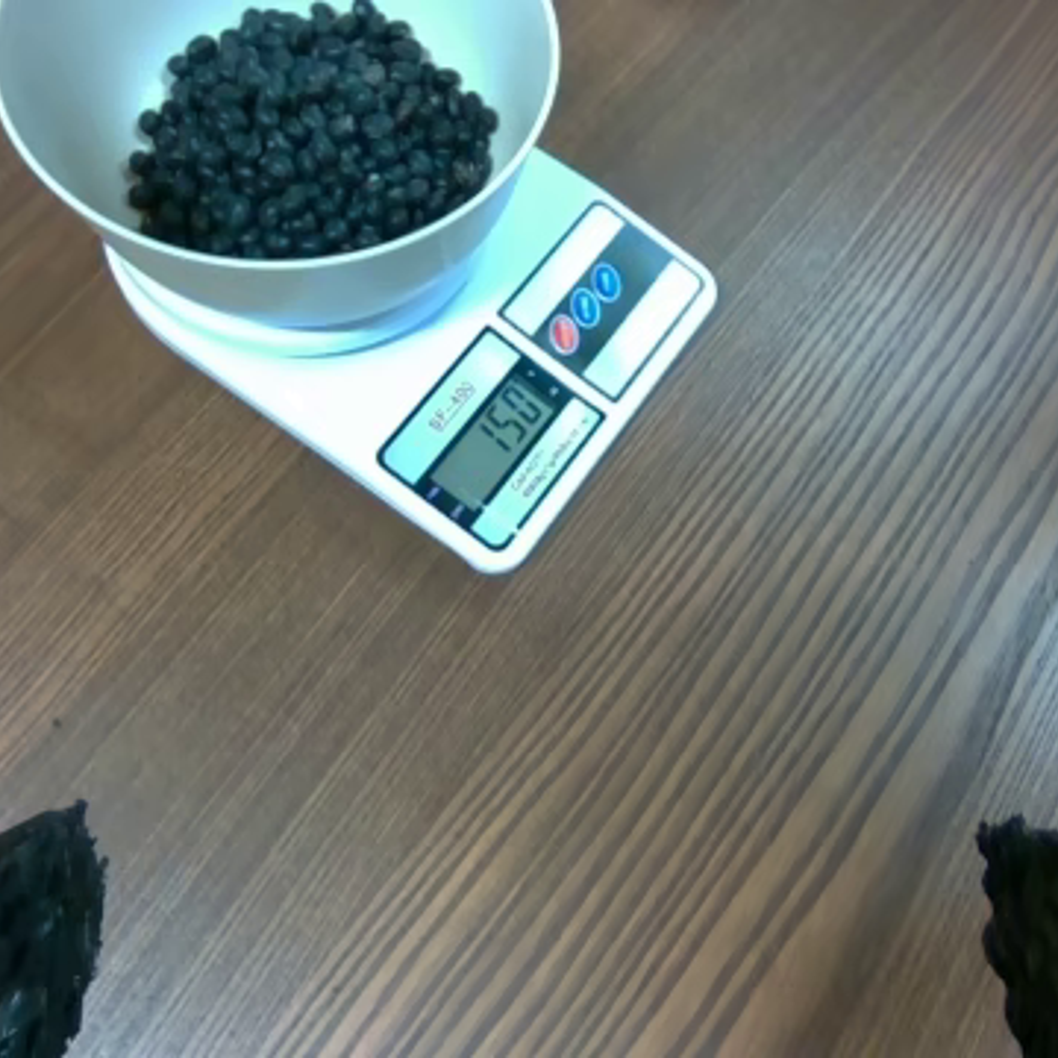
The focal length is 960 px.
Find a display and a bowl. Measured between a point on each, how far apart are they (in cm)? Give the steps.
Display: pixel (480, 459), depth ≈ 33.6 cm
Bowl: pixel (80, 54), depth ≈ 30.7 cm
Offset in the image plane ≈ 18.2 cm
Depth offset = 33.6 - 30.7 = 2.9 cm
Straight-line distance = √(offset in the image plane² + depth offset²) = √(18.2² + 2.9²) = 18.4 cm
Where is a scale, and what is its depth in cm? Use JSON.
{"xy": [465, 398], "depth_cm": 34.0}
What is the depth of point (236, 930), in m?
0.298
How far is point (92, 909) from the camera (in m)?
0.096
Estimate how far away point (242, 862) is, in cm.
30.4
